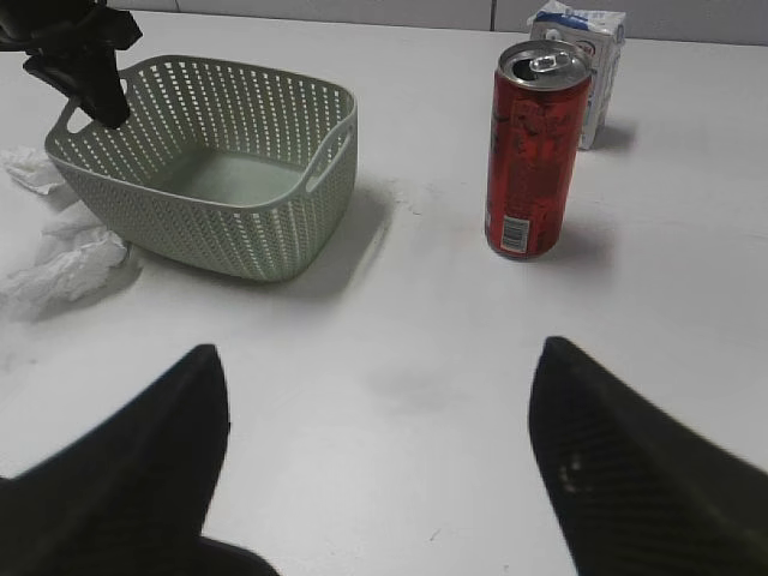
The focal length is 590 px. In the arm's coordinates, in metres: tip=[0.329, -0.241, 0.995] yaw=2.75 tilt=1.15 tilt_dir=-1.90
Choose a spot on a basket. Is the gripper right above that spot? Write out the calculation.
Basket: at (222, 168)
Where the gripper would land: below the picture
Gap right in the picture: about -0.164 m
Gap up in the picture: about 0.351 m
Picture right, in the arm's axes = (cos(yaw), sin(yaw)) = (cos(2.75), sin(2.75)) = (-0.924, 0.382)
Picture up, in the arm's axes = (-sin(yaw), cos(yaw)) = (-0.382, -0.924)
Move = gap right * picture right + gap up * picture up = -0.164 * (-0.924, 0.382) + 0.351 * (-0.382, -0.924) = (0.017, -0.387) m
New position = tip + move = (0.329, -0.241) + (0.017, -0.387) = (0.346, -0.628) m
Length of the move = sqrt(0.017^2 + (-0.387)^2) = 0.387 m
Lined up (within 0.02 m)? 0.387 >= 0.02, so no
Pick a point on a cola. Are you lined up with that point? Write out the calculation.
Cola: at (535, 151)
Where the gripper would land: below the picture
Gap right in the picture: about 0.080 m
Gap up in the picture: about 0.222 m
Picture right, in the arm's axes = (cos(yaw), sin(yaw)) = (cos(2.75), sin(2.75)) = (-0.924, 0.382)
Picture up, in the arm's axes = (-sin(yaw), cos(yaw)) = (-0.382, -0.924)
Move = gap right * picture right + gap up * picture up = 0.080 * (-0.924, 0.382) + 0.222 * (-0.382, -0.924) = (-0.159, -0.175) m
New position = tip + move = (0.329, -0.241) + (-0.159, -0.175) = (0.170, -0.416) m
Length of the move = sqrt((-0.159)^2 + (-0.175)^2) = 0.236 m
Lined up (within 0.02 m)? 0.236 >= 0.02, so no
